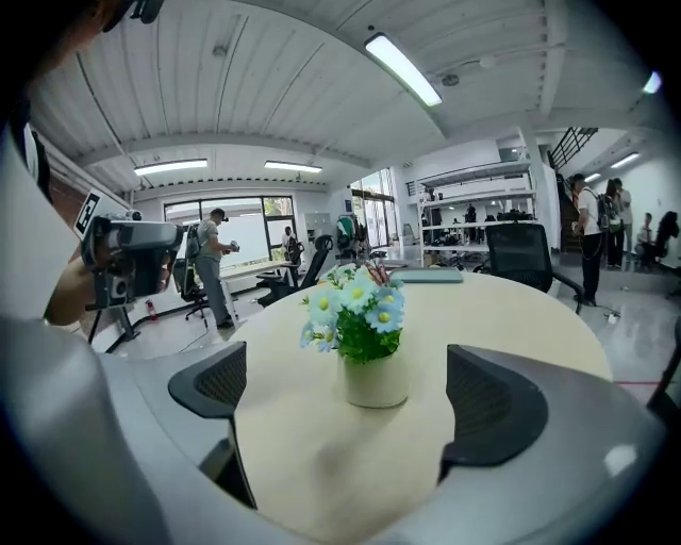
Along the viewing direction, how far away is the point at (337, 237) (m)? -> 5.51
farther from camera: the point at (308, 225) than the point at (239, 134)? -> Yes
Which sits closer to the camera, the point at (234, 195) or the point at (385, 131), in this frame? -> point at (385, 131)
How far off is the point at (311, 246) from whoever took this picture (m)? -> 4.63
Now find how far the point at (308, 225) is from the point at (234, 195). Use m. -> 2.21
camera to the point at (227, 169) distance pls
Use m. -> 2.75
In the actual world, the point at (239, 134) is how far from the point at (227, 169) (m)? -> 1.33
